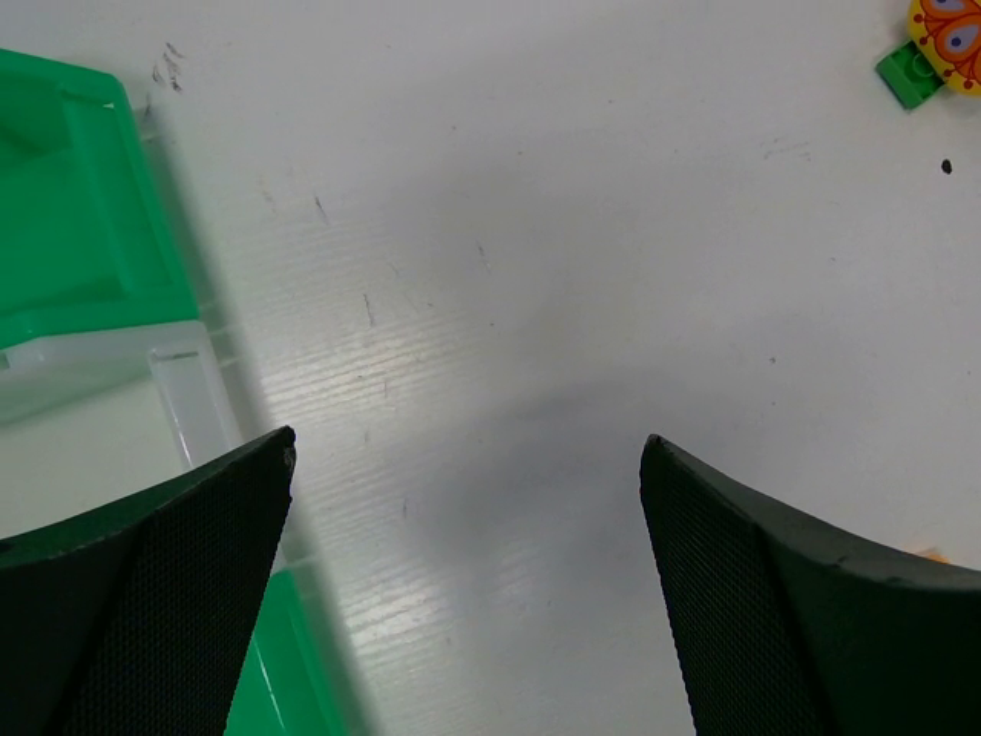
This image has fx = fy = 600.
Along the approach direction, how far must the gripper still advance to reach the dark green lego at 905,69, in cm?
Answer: 24.9
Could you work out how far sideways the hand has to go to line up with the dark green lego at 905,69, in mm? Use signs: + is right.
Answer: +226
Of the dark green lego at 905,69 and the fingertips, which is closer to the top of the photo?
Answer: the dark green lego at 905,69
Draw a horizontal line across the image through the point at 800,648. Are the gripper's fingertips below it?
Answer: no
